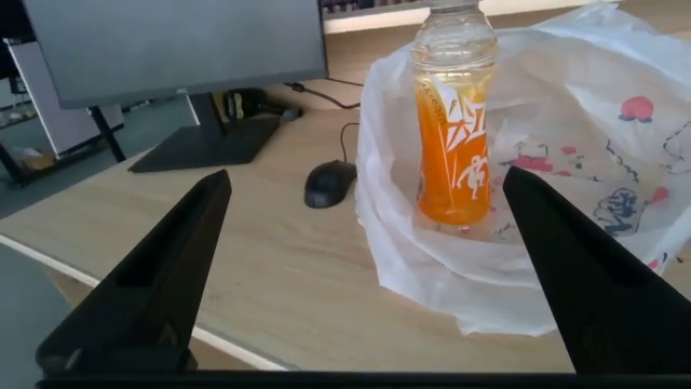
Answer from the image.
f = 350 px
The image puts the spot at pixel (x=294, y=150) at a depth of 59 cm.
Given the spot at pixel (x=510, y=228) and the spot at pixel (x=332, y=189), the farther one from the lens is the spot at pixel (x=332, y=189).
Relative to the camera, the spot at pixel (x=360, y=329) sits at a depth of 27 cm.
The estimated depth of the spot at pixel (x=384, y=197) from the camera is 29 cm.
The depth of the spot at pixel (x=428, y=317) is 27 cm.
Measured point to point, the spot at pixel (x=360, y=329) and the spot at pixel (x=510, y=228) are 18 cm apart.
Measured in 3D, the distance from the spot at pixel (x=509, y=88) to the spot at pixel (x=428, y=317) is 30 cm.
Measured from the camera, the spot at pixel (x=509, y=88) is 42 cm away.
